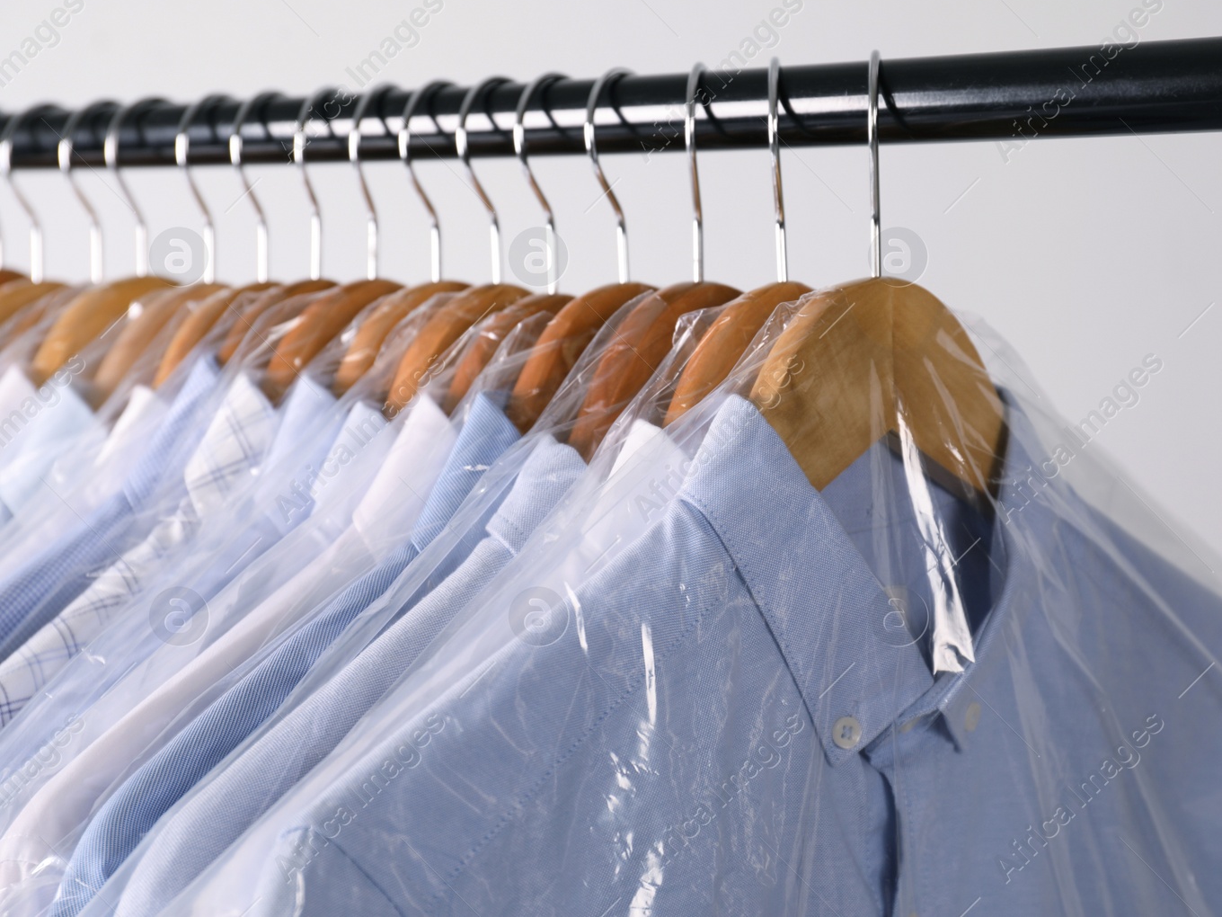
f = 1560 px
Q1. Test: the shirt collar seen at <840, 578> width greater than 21 cm?
a) No b) Yes
A1. a)

Q2. How far from the camera would you say the metal hanger hook seen at <778, 169> is?
a) 23 cm b) 37 cm c) 100 cm d) 61 cm
A2. d)

Q3. Along whichever side is longest, how long is the metal hanger hook seen at <778, 169>?
a) 16 cm b) 9 cm
A3. b)

Q4. So how far away from us is the shirt collar seen at <840, 578> in this picture?
a) 31 cm b) 52 cm
A4. b)

